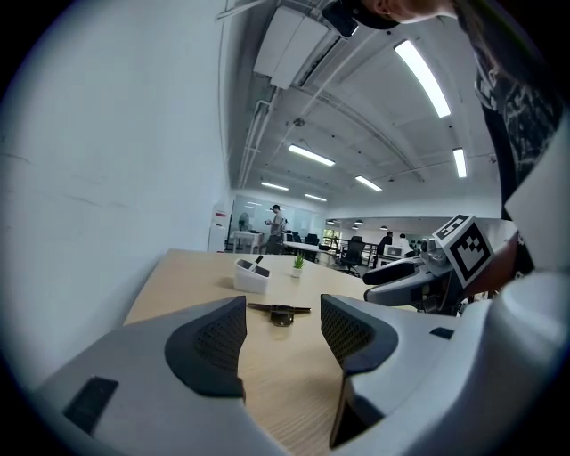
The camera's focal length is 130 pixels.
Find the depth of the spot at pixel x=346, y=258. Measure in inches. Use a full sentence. The depth of the spot at pixel x=346, y=258 is 145.3 in.
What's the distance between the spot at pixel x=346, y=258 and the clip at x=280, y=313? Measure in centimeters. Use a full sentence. The vector from the spot at pixel x=346, y=258 to the clip at x=280, y=313 has a length of 391.7 cm.
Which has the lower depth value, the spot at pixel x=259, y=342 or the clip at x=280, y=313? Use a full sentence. When the spot at pixel x=259, y=342 and the clip at x=280, y=313 are compared by distance to the camera, the closer is the spot at pixel x=259, y=342.
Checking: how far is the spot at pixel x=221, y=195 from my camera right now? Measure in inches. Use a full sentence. The z-distance from the camera to the spot at pixel x=221, y=195 is 125.4 in.
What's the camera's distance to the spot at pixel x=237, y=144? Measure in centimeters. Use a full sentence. The distance from the camera to the spot at pixel x=237, y=144 is 355.0 cm.
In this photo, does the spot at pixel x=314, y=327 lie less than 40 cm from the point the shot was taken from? yep
